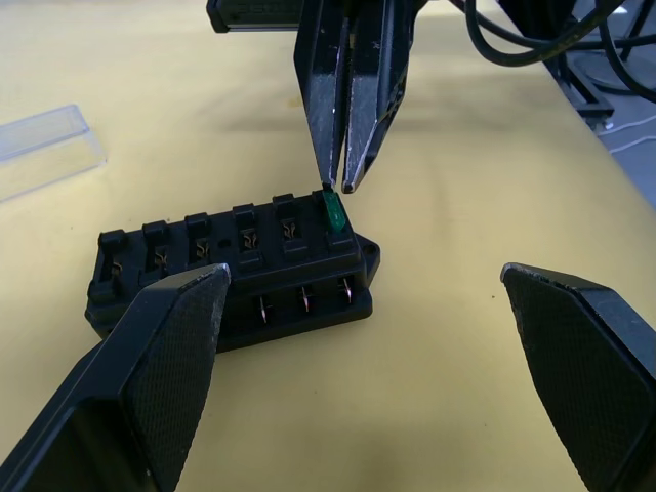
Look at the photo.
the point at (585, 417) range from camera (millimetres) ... 71
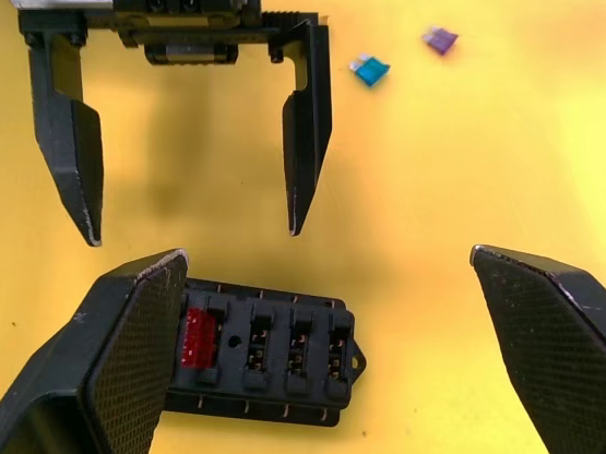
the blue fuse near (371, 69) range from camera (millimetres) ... 236
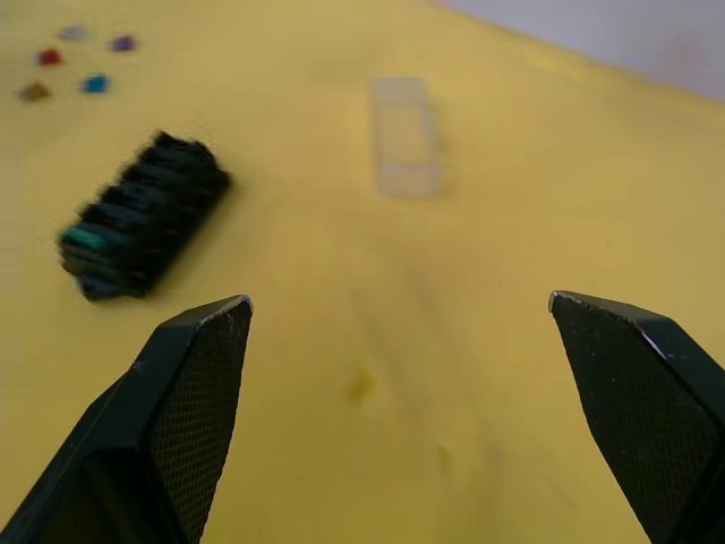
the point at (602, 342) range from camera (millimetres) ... 83
